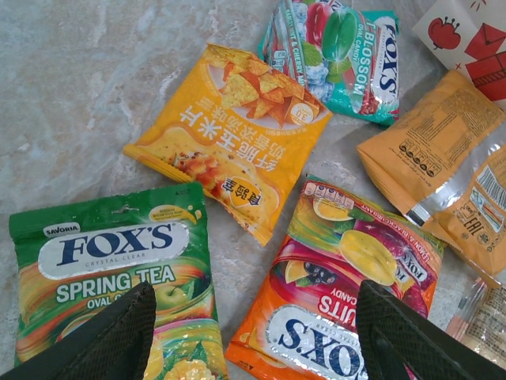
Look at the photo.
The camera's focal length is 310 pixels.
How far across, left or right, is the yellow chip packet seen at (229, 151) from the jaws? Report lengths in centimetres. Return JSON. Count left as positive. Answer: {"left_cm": 2.1}
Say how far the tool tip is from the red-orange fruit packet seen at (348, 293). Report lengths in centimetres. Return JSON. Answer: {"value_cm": 14.8}
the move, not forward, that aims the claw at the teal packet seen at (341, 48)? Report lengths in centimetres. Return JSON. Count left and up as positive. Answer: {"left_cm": -8.2, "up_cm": 5.9}
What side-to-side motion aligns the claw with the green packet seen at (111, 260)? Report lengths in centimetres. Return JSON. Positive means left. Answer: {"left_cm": 9.6}
